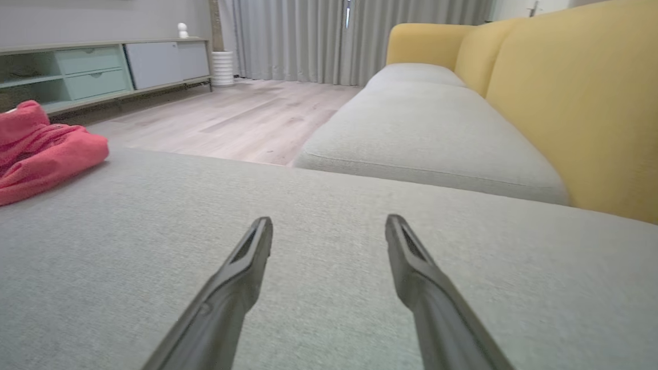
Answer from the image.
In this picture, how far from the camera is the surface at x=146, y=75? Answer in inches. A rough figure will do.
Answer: 85 inches.
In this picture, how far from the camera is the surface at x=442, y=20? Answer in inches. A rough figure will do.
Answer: 122 inches.
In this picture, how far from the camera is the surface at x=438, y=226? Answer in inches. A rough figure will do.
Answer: 12 inches.
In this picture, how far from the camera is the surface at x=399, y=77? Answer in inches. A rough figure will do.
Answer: 62 inches.
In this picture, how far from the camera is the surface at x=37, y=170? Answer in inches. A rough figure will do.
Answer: 13 inches.
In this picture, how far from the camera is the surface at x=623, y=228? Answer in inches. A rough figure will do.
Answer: 13 inches.
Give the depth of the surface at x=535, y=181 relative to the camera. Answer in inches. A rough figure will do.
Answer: 21 inches.
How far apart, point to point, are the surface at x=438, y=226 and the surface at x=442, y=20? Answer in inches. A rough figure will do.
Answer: 138 inches.
